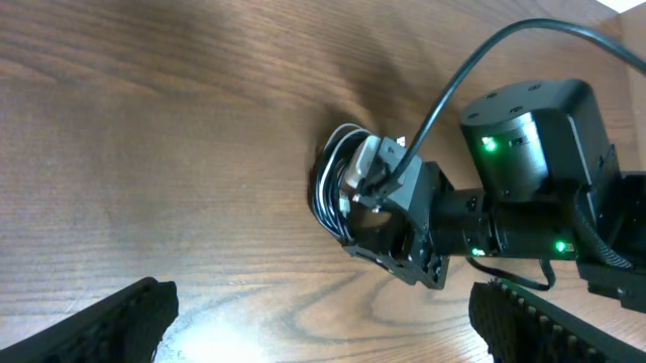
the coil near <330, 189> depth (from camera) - 0.33m.
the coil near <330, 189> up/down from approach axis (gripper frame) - 0.08m down.
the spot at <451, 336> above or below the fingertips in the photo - Below.
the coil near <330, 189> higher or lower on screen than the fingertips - Higher.
